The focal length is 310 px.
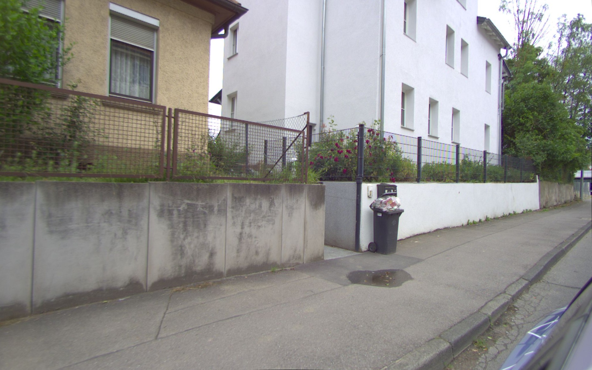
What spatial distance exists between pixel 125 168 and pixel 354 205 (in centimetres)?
435

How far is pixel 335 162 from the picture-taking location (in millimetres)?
7746

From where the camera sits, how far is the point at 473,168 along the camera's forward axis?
11.8 metres

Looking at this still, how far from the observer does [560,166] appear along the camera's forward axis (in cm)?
2007

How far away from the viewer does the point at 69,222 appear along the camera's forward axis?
2.99 metres

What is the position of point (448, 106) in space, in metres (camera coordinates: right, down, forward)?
(6.02, -2.76, 11.76)

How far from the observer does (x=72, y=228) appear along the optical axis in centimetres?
301

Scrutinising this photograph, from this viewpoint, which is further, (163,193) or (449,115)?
(449,115)

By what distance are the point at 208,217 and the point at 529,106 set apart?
20.4 m

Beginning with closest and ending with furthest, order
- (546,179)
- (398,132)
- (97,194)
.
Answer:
(97,194) → (398,132) → (546,179)

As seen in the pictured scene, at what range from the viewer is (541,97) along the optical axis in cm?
1768

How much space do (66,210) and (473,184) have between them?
1081cm

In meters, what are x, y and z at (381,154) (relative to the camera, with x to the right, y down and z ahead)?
(2.10, -0.61, 7.13)

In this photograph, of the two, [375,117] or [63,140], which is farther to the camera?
[375,117]

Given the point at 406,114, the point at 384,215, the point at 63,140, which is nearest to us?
the point at 63,140

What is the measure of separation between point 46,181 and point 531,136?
2139cm

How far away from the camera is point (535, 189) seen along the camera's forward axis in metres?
15.3

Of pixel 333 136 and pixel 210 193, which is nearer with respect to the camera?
pixel 210 193

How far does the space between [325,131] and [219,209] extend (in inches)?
203

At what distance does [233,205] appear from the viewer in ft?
13.8

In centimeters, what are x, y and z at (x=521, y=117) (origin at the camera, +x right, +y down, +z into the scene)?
(1326, -357, 1768)

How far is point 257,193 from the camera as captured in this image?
4.50 metres

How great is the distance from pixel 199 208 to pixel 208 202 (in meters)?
0.14
